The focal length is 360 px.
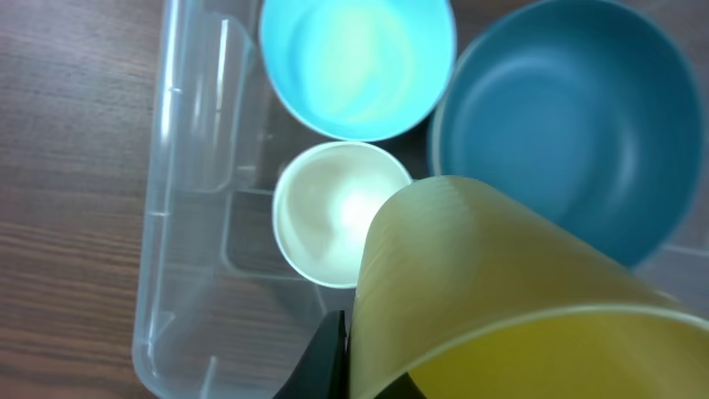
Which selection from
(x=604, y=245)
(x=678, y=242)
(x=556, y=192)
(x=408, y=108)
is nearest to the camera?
(x=408, y=108)

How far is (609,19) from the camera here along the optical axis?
0.246 m

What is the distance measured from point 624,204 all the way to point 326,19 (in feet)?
0.911

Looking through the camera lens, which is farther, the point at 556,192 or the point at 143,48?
the point at 556,192

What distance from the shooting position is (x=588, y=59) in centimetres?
27.2

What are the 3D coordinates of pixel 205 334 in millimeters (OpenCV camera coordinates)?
(-123, 110, 295)

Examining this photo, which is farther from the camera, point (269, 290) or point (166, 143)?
point (269, 290)

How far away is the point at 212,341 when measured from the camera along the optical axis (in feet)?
0.973

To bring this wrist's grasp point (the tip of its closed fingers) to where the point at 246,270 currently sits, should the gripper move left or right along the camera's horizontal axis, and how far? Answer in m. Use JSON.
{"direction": "left", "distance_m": 0.088}

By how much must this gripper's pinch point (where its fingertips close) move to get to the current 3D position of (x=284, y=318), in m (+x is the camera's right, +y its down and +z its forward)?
(-0.060, 0.067, 0.210)

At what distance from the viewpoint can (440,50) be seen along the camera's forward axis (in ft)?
0.773

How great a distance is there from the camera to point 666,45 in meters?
0.248

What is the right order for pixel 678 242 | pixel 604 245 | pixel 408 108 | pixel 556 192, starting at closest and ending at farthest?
pixel 408 108
pixel 604 245
pixel 556 192
pixel 678 242

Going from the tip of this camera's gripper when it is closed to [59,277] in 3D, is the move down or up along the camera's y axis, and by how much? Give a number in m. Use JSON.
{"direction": "down", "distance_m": 0.024}

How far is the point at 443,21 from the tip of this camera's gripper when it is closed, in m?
0.203

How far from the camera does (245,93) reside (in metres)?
0.275

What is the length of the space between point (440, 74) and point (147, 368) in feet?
1.046

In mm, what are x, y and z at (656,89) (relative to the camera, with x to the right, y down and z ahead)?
(224, -83, 265)

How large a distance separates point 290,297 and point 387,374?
25.5 cm

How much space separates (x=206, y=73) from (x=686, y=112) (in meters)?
0.353

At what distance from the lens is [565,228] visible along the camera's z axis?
30.2cm

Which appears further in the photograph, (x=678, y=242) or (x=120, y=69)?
(x=678, y=242)

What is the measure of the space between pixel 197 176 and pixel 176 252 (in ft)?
0.203

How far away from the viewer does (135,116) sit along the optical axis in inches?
10.34

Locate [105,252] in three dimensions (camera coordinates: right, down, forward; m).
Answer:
(-0.190, 0.039, 0.272)

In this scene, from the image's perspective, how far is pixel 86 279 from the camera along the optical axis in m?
0.272

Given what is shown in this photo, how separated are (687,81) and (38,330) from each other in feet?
1.673
